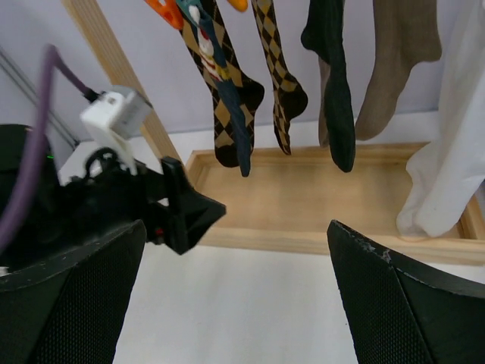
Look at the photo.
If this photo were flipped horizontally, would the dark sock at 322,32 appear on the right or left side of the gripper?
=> left
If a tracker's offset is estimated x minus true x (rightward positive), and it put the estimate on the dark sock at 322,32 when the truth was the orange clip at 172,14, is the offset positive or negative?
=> positive
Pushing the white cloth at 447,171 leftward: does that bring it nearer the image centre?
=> yes
